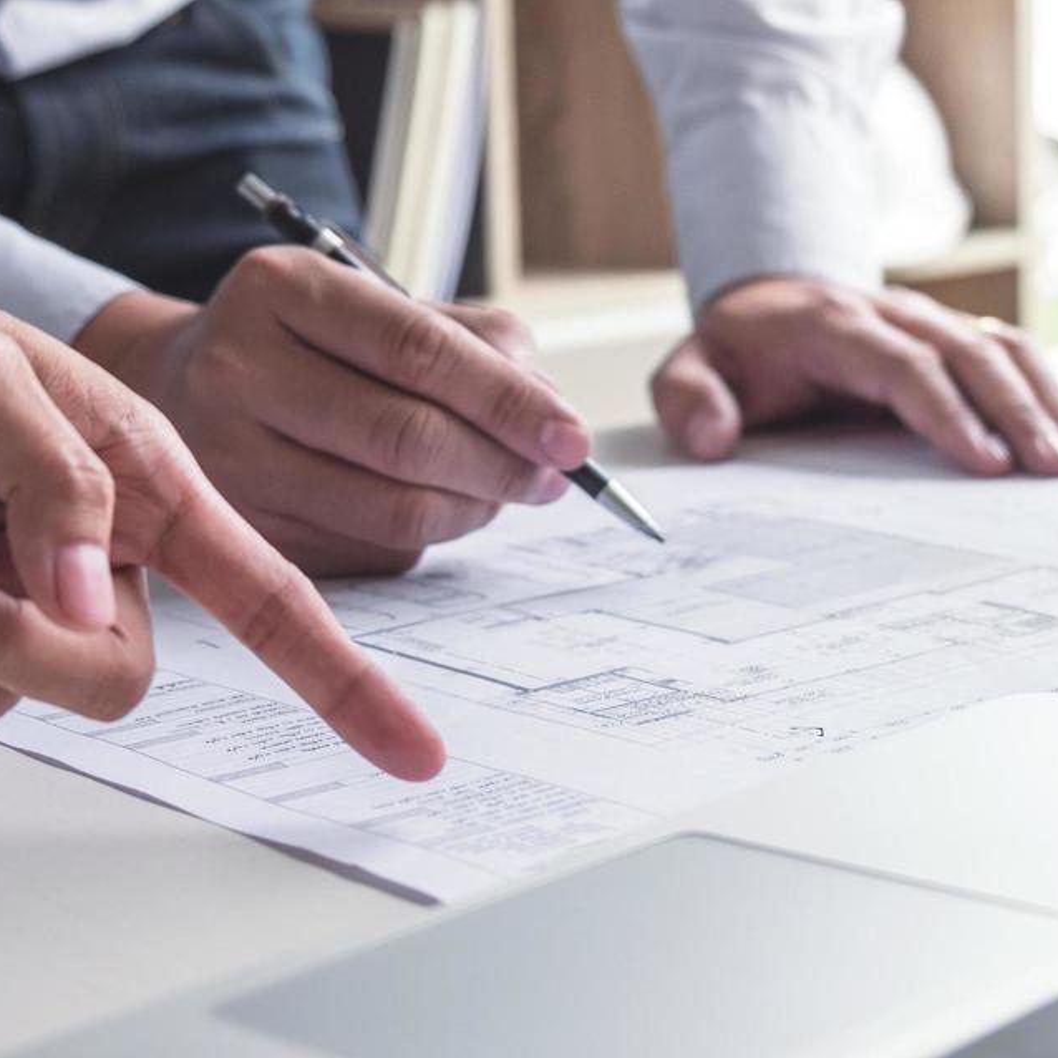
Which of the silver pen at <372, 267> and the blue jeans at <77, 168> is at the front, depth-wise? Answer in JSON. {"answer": "silver pen"}
